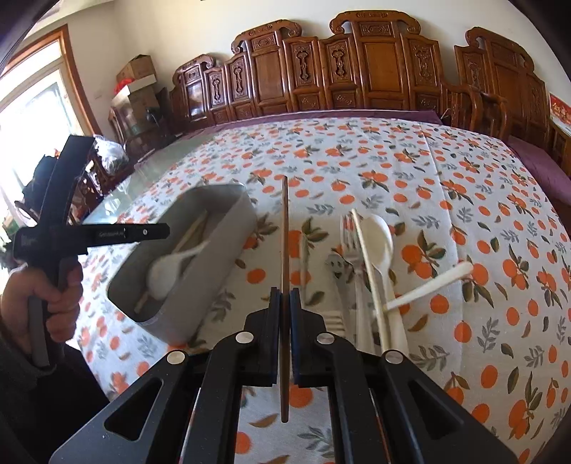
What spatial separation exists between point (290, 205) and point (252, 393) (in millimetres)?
243

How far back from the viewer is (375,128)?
0.469 m

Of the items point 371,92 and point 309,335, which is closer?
point 309,335

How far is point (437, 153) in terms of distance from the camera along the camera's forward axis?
339mm

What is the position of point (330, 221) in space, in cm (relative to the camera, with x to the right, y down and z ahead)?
(5.7, -2.4, 26.8)

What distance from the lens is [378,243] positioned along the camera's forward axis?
0.707ft

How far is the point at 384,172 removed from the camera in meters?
0.321

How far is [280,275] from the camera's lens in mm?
228

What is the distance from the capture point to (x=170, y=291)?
22.7 centimetres

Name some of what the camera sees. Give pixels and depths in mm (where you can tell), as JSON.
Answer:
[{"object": "white spoon", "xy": [380, 246], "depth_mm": 214}, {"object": "brown chopstick", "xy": [284, 235]}, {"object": "metal fork", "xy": [352, 246], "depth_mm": 232}, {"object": "pale chopstick", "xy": [371, 271], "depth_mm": 198}, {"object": "smiley-face spoon", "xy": [335, 268], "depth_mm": 217}, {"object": "tray", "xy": [213, 271], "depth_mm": 219}]

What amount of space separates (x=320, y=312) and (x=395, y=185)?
226 millimetres

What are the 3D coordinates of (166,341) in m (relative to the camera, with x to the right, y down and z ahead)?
(-0.116, 0.099, 0.179)

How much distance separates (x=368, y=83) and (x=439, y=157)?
931mm

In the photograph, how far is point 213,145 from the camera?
64.9 centimetres

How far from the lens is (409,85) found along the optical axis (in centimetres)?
81.1

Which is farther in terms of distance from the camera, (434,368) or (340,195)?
(340,195)

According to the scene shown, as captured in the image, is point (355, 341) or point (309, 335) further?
point (355, 341)

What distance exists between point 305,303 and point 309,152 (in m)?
0.333
